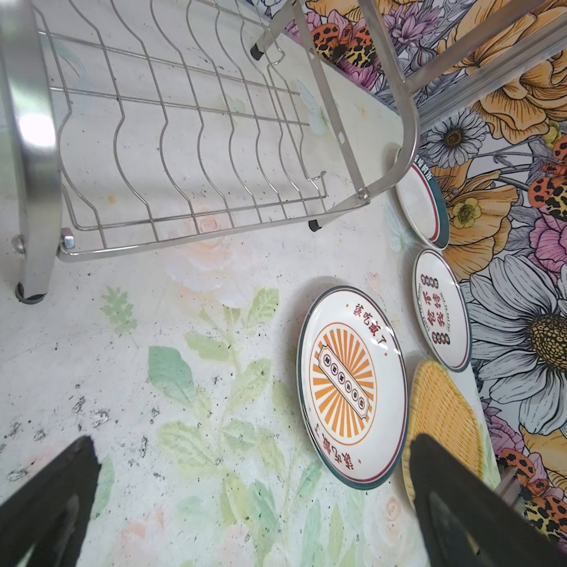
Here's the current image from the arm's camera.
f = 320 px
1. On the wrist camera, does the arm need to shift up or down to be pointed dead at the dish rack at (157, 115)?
up
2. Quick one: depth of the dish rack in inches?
11.8 inches
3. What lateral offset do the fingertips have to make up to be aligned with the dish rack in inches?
3.7 inches left
